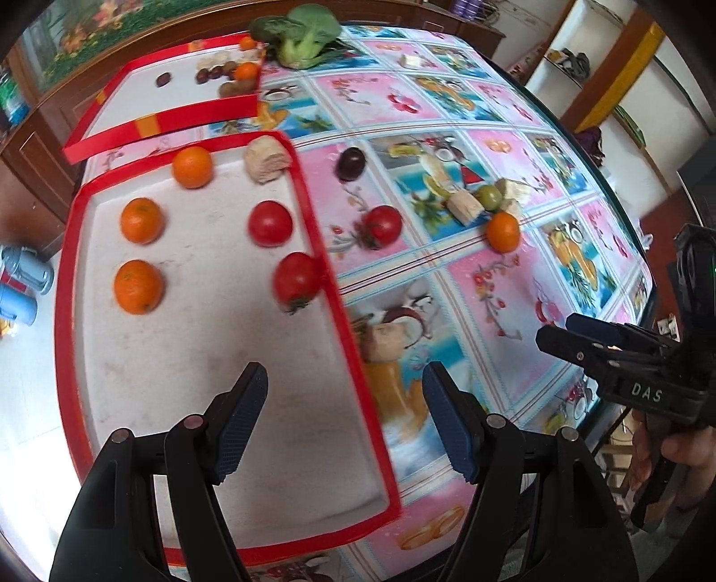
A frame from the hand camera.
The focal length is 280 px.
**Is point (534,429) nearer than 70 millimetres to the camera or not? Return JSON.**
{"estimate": false}

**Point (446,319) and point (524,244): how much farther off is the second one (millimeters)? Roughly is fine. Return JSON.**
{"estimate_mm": 38}

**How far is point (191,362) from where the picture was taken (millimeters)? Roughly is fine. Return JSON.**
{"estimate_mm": 155}

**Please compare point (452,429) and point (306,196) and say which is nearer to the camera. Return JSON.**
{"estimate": "point (452,429)"}

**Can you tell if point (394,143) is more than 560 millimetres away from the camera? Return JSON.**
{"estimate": false}

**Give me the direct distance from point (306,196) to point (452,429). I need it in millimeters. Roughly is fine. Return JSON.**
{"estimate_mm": 165}

